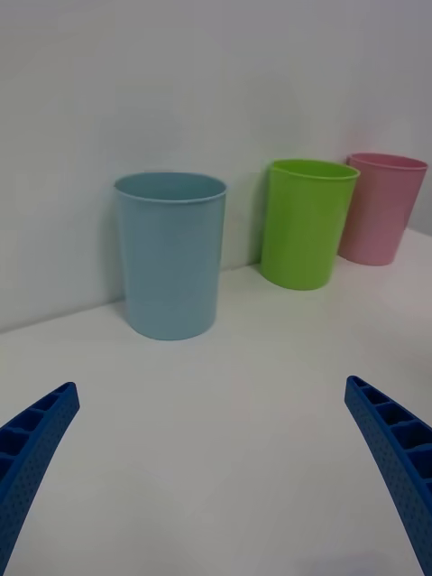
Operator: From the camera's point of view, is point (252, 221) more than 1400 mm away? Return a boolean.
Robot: false
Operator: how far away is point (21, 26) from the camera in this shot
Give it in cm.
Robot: 41.4 cm
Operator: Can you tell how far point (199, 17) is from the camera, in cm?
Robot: 51.4 cm
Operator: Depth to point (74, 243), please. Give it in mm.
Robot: 556 mm
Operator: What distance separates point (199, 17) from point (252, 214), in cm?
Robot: 33.8 cm
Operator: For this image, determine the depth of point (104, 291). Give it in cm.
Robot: 62.0 cm
